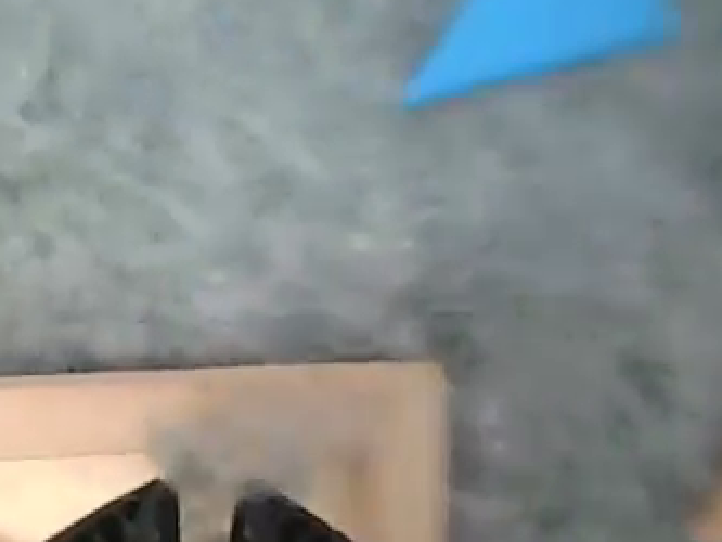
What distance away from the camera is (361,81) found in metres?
0.144

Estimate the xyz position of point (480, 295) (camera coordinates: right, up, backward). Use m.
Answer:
(0.017, -0.004, -0.150)

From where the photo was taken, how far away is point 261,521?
11.9 centimetres

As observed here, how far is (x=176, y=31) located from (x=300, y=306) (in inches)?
1.70

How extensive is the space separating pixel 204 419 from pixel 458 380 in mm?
39

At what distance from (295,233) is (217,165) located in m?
0.015

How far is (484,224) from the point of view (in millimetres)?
149

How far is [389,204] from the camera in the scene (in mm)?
147

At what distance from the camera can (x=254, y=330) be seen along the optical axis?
14.6 centimetres

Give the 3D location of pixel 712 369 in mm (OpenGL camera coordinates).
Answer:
(52, -15, -156)

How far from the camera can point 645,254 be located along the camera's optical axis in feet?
0.502

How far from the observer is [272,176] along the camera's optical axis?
144mm

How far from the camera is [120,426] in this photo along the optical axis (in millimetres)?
136

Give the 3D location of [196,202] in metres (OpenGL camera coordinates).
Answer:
(-0.024, 0.010, -0.143)

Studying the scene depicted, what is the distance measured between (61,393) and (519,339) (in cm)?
6.8

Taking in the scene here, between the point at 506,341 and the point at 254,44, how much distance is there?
0.187 ft

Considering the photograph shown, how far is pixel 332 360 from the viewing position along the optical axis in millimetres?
147

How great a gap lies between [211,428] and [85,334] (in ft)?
0.080
